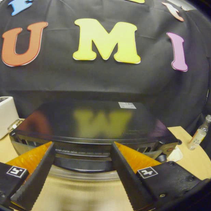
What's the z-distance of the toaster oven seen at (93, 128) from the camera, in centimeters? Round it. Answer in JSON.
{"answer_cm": 22}
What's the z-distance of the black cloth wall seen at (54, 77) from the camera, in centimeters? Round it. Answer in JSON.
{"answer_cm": 48}
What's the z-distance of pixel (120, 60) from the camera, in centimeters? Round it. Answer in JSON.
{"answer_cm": 52}
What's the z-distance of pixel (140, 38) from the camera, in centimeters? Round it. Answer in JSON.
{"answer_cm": 49}
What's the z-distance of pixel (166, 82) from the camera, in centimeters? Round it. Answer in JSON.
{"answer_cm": 59}
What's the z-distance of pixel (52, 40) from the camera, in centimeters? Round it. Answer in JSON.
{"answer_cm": 42}
